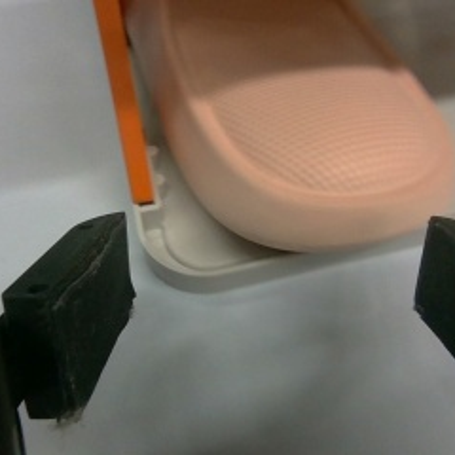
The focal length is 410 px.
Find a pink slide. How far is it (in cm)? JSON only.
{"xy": [306, 127], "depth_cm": 12.1}
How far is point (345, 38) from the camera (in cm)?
14.8
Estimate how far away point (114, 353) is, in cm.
11.9
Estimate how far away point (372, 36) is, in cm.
15.4
